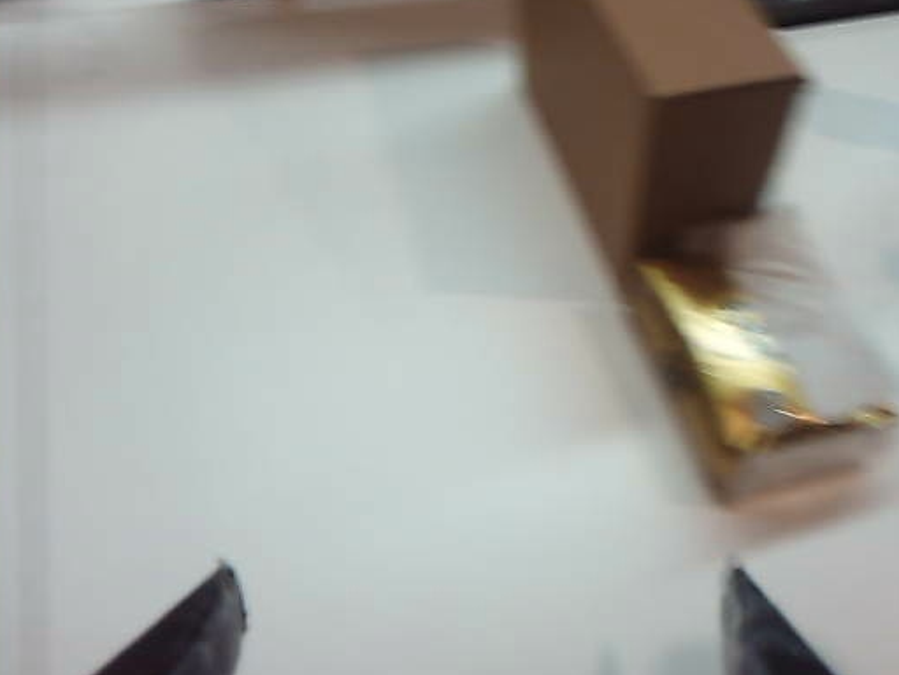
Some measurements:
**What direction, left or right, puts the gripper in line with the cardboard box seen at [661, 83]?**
right

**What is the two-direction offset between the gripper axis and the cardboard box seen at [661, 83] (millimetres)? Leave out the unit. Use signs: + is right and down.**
[58, 30]

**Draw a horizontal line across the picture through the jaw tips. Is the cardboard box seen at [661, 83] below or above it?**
above

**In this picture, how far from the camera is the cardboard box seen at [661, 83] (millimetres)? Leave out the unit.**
403

